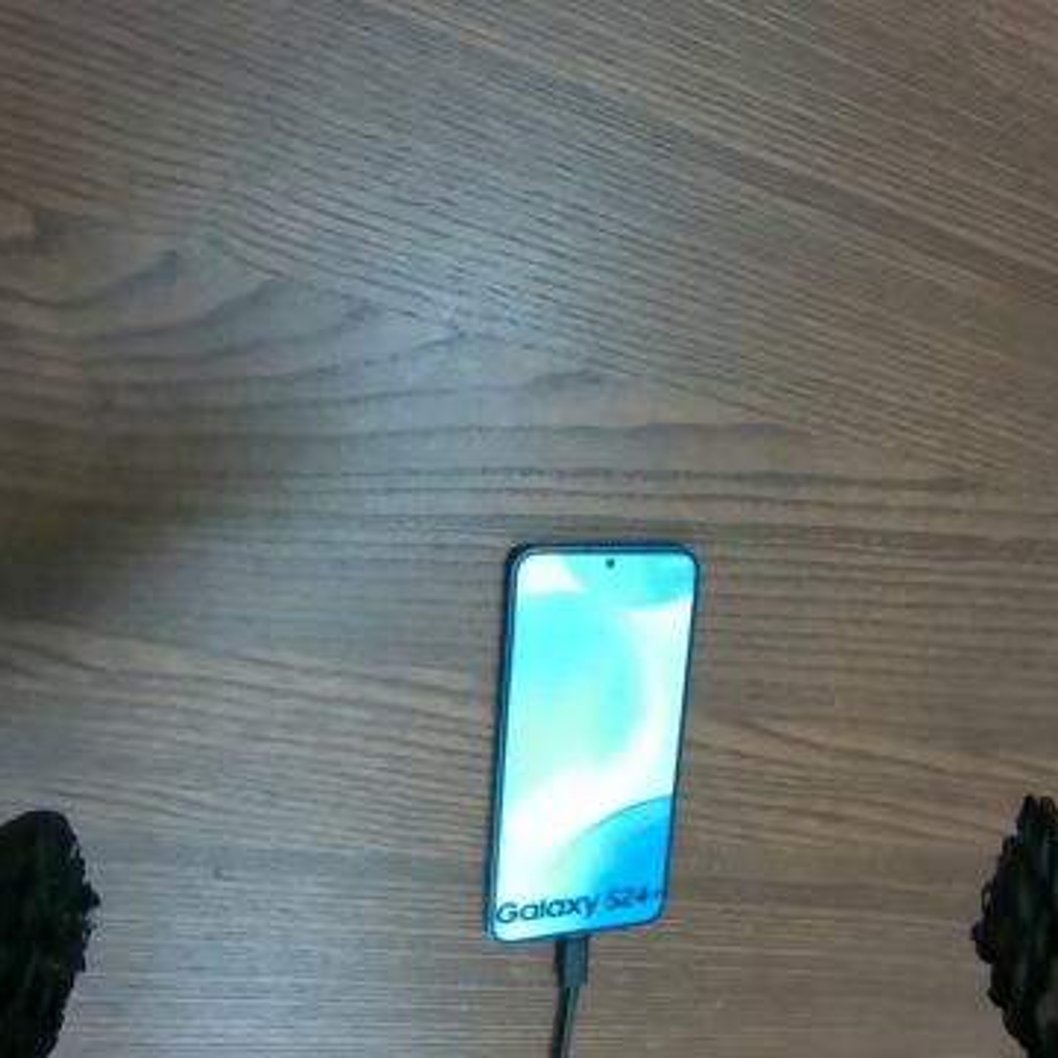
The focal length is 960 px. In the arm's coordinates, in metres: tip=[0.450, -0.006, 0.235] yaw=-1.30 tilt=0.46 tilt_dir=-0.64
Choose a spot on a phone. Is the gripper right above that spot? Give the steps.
Phone: pixel (601, 601)
Spot straight below the gripper: (286, 506)
Gap right in the picture ≈ 0.111 m
Gap up in the picture ≈ -0.039 m
Picture right, in the arm's axes = (cos(yaw), sin(yaw)) = (cos(-1.30), sin(-1.30)) = (0.267, -0.964)
Picture up, in the arm's axes = (-sin(yaw), cos(yaw)) = (0.964, 0.267)
Move = gap right × picture right + gap up × picture up = 0.111 × (0.267, -0.964) + (-0.039) × (0.964, 0.267) = (-0.008, -0.117) m
New position = tip + move = (0.450, -0.006) + (-0.008, -0.117) = (0.442, -0.123) m
Length of the move = √((-0.008)² + (-0.117)²) = 0.117 m
Lined up (within 0.02 m)? 0.117 ≥ 0.02, so no
